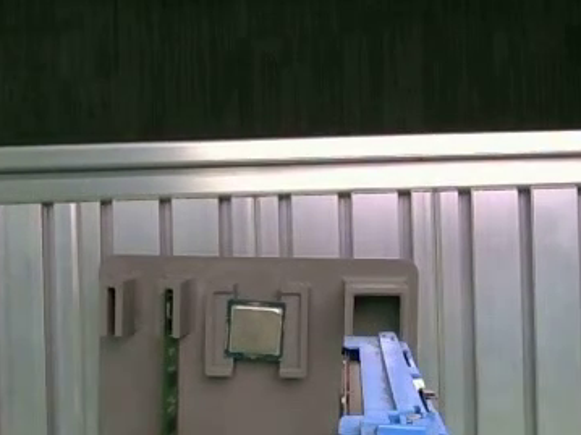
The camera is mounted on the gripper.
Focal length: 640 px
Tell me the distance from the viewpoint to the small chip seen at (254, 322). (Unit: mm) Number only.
404
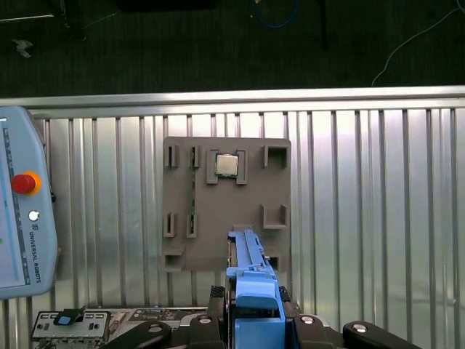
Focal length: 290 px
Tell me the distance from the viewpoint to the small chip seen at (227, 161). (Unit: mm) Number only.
454
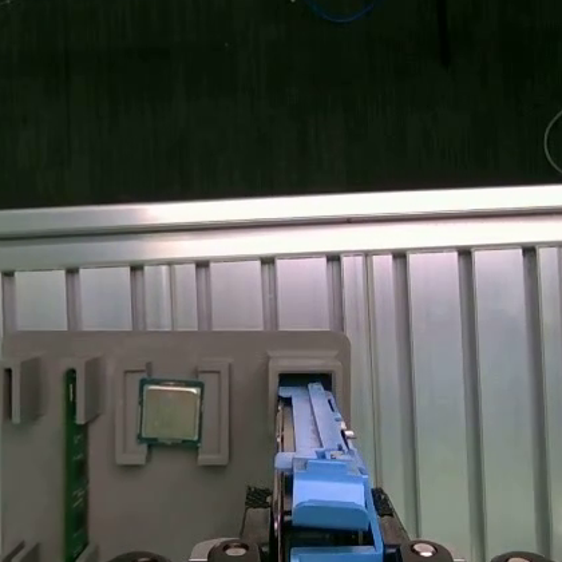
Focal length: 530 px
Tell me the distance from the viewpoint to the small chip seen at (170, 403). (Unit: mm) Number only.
299
